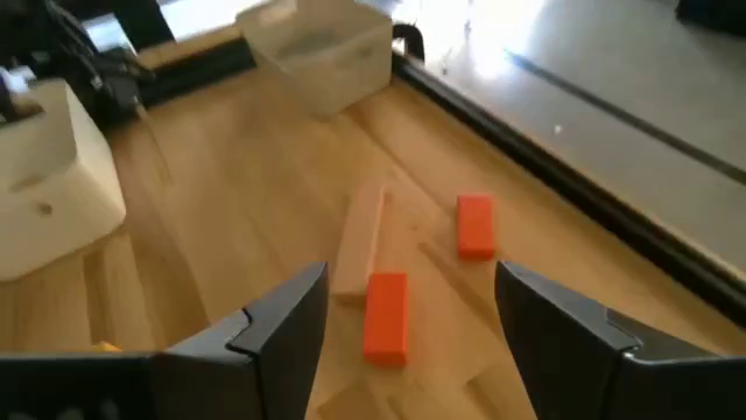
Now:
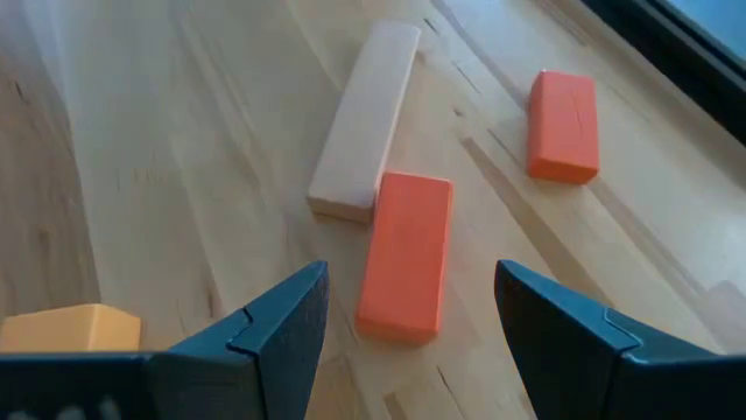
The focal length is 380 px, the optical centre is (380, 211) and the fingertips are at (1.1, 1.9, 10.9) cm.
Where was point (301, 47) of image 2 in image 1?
[315, 201]
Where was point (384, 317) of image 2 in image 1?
[375, 349]
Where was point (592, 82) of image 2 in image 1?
[491, 196]
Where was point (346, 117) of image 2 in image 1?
[346, 243]
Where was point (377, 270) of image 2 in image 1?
[370, 327]
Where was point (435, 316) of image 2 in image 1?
[402, 343]
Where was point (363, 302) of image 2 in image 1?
[365, 346]
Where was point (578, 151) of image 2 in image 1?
[483, 239]
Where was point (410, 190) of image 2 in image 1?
[384, 282]
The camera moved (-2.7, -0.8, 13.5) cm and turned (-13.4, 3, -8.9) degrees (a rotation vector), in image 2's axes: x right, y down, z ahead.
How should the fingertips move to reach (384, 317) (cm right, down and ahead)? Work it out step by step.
In image 1: (375, 349)
Lens distortion: small
Without the rotation = (375, 349) rotated by (13.4, -3, 8.9) degrees = (342, 252)
Shift in y = 252 - 317 = -65 px
Pixels from centre = 252 - 211 = 41 px
Depth = (focal length * move down - pixels from centre * move ahead) / shift = (380 * (-0.8) - 41 * 13.5) / (-65) = (-304 - 553.5) / (-65) = -857.5 / (-65) = 13.2 cm
Right of the camera = (x - centre x) * depth / focal length = (384 - 380) * 13.2 / 380 = 0.1 cm
Down from the camera = (y - centre y) * depth / focal length = (317 - 211) * 13.2 / 380 = 3.7 cm
From the fingertips = (right, down, depth) - fingertips = (0.1, 3.7, 13.2) - (1.1, 1.9, 10.9) = (-1.0, 1.8, 2.3) cm
Between the fingers? no
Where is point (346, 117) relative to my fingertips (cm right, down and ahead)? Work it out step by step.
In image 1: (346, 243)
Lens distortion: small
Without the rotation = (346, 243) rotated by (13.4, -3, 8.9) degrees = (328, 147)
Shift in y = 147 - 117 = 30 px
Pixels from centre = 147 - 211 = -64 px
Depth = (focal length * move down - pixels from centre * move ahead) / shift = (380 * (-0.8) - (-64) * 13.5) / 30 = (-304 - (-864)) / 30 = 560 / 30 = 18.7 cm
Right of the camera = (x - centre x) * depth / focal length = (346 - 380) * 18.7 / 380 = -1.7 cm
Down from the camera = (y - centre y) * depth / focal length = (117 - 211) * 18.7 / 380 = -4.6 cm
From the fingertips = (right, down, depth) - fingertips = (-1.7, -4.6, 18.7) - (1.1, 1.9, 10.9) = (-2.8, -6.5, 7.8) cm
Between the fingers? no
